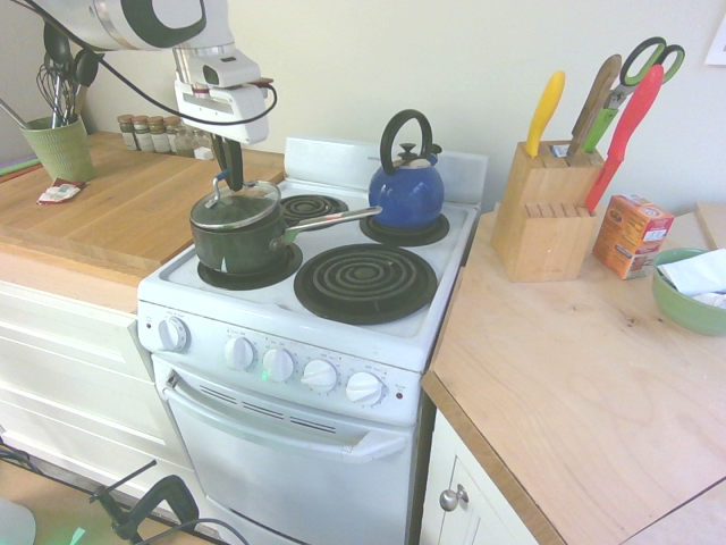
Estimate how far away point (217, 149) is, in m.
0.71
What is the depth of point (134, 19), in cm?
49.1
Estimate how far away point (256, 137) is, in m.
0.62
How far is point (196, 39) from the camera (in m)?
0.58
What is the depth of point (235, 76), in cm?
58.1
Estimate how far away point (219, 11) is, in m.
0.58
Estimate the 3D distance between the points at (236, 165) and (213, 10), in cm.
21.5
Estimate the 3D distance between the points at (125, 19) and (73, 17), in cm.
9.0
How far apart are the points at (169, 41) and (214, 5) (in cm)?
9.2
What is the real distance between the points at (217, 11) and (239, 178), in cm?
23.9
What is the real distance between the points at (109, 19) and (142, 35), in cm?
3.9
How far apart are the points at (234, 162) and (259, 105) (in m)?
0.13
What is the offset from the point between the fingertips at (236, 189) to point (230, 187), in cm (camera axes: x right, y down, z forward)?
-0.7, 0.0, -1.0
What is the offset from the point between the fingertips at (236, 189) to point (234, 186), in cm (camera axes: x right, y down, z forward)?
0.1, -0.1, -1.5
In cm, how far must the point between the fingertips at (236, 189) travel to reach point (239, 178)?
2.3
